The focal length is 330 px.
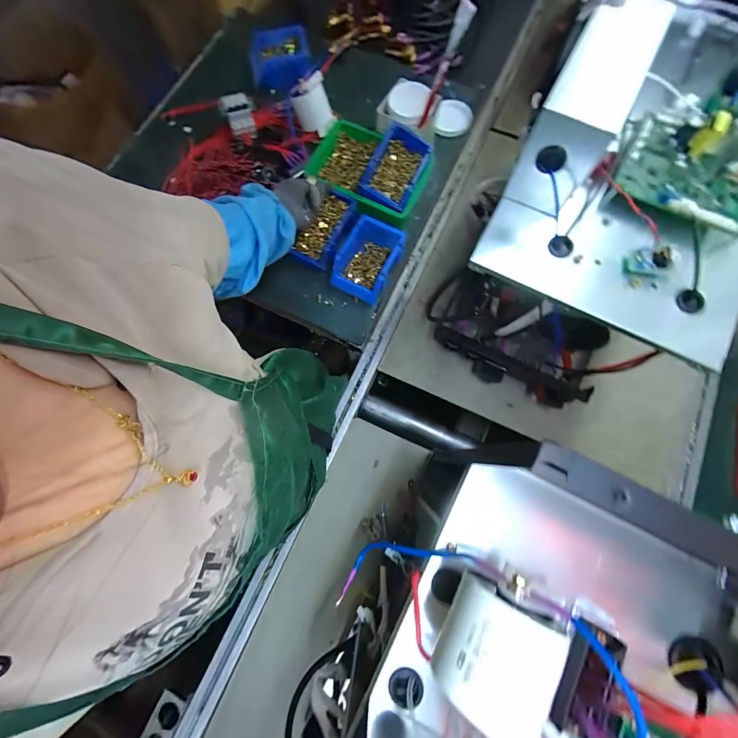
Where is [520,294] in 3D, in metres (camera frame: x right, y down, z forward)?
(0.279, -0.138, 0.599)

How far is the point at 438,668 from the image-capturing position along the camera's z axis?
236 mm

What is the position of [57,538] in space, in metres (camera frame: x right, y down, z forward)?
(-0.148, 0.081, 0.154)

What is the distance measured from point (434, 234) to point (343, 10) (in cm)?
64.3

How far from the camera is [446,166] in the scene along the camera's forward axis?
2.699 ft

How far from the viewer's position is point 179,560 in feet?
0.660

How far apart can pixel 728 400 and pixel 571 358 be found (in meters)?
0.343

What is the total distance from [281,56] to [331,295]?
62.0 cm

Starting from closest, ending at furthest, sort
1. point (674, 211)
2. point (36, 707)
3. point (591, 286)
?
point (36, 707)
point (674, 211)
point (591, 286)

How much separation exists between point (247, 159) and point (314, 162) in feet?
0.506

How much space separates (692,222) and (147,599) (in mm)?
609

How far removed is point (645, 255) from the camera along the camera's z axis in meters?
0.362

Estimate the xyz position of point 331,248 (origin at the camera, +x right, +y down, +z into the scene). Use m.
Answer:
(-0.077, -0.251, 0.680)

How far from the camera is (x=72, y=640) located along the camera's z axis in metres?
0.163

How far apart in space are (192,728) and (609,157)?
41.52 inches

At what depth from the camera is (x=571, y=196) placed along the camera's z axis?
37.9cm

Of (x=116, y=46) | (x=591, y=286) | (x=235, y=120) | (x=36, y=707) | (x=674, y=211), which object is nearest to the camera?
(x=36, y=707)

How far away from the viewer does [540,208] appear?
396 millimetres

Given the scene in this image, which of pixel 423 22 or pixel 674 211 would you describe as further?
pixel 423 22

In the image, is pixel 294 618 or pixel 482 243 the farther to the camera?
pixel 294 618

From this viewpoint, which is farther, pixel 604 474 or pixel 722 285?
pixel 722 285

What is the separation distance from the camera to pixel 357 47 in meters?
0.906

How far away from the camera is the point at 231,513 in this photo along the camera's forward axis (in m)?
0.229
